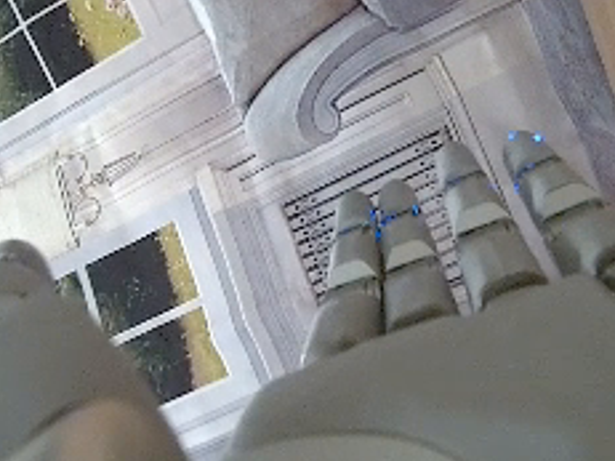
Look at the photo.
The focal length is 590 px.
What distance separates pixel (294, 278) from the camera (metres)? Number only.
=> 0.609
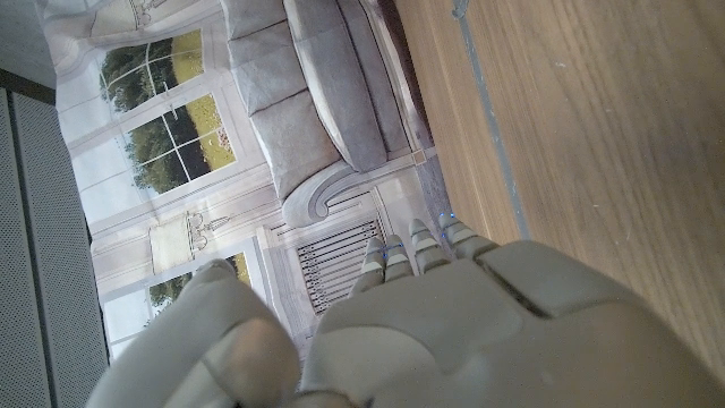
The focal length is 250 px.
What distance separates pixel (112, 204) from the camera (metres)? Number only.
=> 0.599
